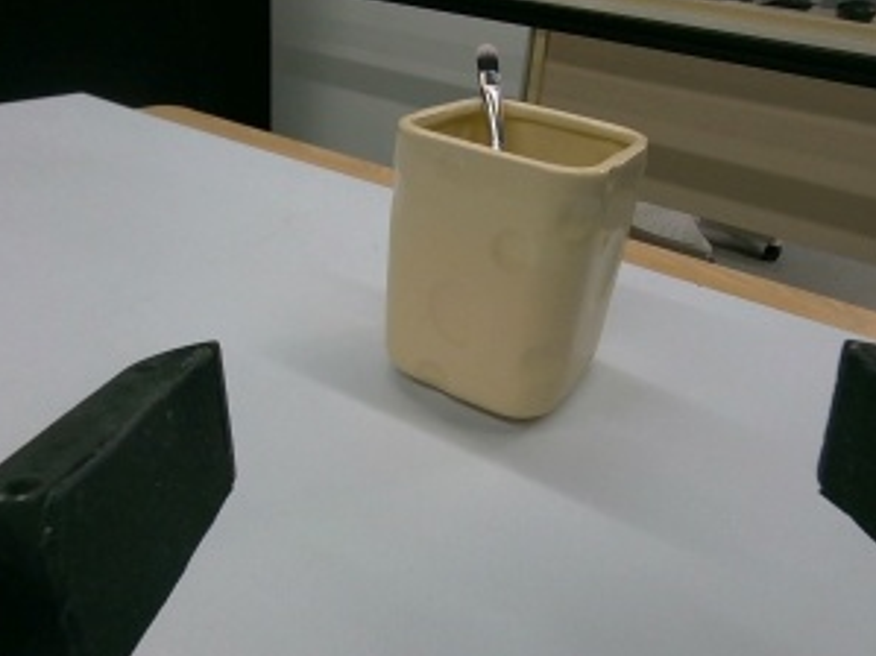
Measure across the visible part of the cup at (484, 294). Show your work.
Real size: about 12.9 cm
Edges: (459, 396), (531, 106)
Apparent size = sqrt((531 - 459)^2 + (396 - 106)^2) = 299 px
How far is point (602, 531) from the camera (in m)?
0.215
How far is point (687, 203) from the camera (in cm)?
141.1
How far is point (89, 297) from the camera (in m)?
0.308
